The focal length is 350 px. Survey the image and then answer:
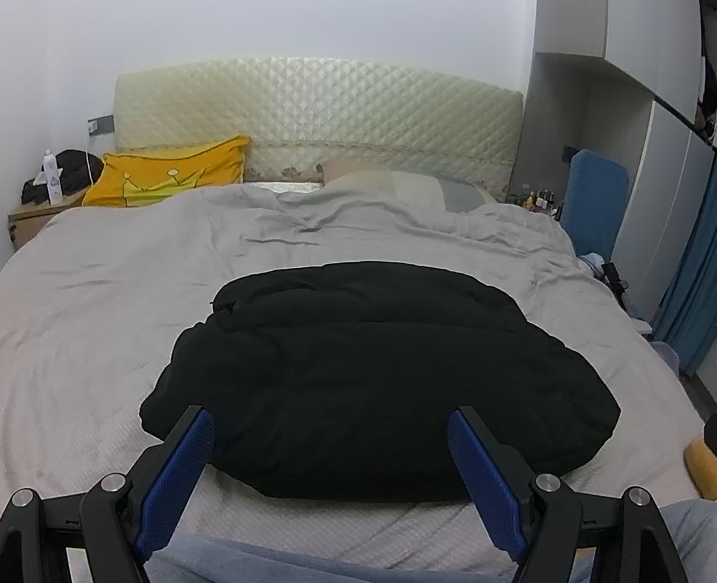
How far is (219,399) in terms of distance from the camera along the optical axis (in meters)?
0.32

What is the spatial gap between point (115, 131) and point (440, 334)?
4.952 feet

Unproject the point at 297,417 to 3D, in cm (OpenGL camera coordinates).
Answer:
(-5.5, -11.5, -30.9)

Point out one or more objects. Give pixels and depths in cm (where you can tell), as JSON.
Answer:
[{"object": "cream quilted headboard", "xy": [319, 118], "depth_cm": 127.2}, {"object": "bed", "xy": [49, 342], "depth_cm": 46.0}, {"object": "pale pillow", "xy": [394, 187], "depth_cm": 115.0}, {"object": "blue curtain", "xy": [705, 273]}, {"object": "wooden nightstand", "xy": [29, 220]}, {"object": "yellow pillow", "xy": [170, 172], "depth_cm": 111.6}]

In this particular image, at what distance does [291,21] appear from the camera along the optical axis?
3.595ft

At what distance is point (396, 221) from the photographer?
96.7 cm

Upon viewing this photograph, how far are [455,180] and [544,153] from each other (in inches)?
23.84

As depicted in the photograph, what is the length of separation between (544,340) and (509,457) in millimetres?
407

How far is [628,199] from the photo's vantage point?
1154 mm

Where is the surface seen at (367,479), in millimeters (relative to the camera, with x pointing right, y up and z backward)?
(11, -172, -296)

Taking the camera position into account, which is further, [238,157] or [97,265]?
[238,157]

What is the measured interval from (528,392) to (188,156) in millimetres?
1309

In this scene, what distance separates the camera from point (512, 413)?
1.092ft

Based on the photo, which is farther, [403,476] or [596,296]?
[596,296]

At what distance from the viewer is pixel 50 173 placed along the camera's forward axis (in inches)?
35.89

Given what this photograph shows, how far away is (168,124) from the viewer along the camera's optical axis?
1169 millimetres

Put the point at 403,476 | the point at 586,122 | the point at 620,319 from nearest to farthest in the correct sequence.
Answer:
the point at 403,476
the point at 620,319
the point at 586,122

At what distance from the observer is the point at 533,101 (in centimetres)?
130.7
